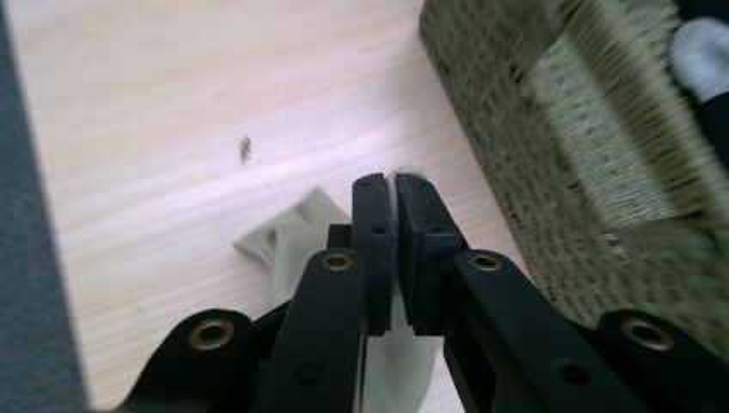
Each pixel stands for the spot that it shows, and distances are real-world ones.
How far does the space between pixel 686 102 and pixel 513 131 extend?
0.160 m

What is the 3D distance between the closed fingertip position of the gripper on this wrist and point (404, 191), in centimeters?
0.8

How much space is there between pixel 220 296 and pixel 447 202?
0.141 m

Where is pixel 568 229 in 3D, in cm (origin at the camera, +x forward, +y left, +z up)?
(17.8, -9.7, -1.1)

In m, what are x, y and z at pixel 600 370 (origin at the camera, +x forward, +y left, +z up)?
(0.050, -0.032, -0.022)

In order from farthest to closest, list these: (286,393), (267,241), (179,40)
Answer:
(179,40), (267,241), (286,393)

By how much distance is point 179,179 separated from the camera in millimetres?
216

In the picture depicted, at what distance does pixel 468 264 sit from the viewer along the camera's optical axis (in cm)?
7.7

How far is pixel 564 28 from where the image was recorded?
14.2 centimetres

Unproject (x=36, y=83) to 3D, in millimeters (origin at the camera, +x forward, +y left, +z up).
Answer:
(223, 197, 74)

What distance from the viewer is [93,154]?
0.707 feet

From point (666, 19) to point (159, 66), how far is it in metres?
0.357

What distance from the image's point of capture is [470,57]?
0.681 ft

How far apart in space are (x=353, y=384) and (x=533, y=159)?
16.8 centimetres

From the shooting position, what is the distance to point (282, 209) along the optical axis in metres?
0.218

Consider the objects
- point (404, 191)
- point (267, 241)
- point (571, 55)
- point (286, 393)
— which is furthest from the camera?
point (267, 241)

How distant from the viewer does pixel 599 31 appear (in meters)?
0.129

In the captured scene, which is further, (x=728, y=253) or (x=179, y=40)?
(x=179, y=40)

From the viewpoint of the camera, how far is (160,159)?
21.8 centimetres

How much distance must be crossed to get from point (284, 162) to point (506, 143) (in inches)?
5.01

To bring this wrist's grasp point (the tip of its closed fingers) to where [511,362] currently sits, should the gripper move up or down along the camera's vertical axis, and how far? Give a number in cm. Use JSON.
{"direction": "down", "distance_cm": 2.1}

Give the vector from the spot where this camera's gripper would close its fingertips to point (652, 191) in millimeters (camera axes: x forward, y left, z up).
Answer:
(19, -92, 7)

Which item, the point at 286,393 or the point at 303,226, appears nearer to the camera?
the point at 286,393

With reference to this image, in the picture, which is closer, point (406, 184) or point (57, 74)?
point (406, 184)

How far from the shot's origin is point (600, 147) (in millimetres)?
145

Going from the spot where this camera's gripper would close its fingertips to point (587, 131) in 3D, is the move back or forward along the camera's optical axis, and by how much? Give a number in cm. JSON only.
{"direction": "forward", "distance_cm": 3.7}

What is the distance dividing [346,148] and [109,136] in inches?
5.53
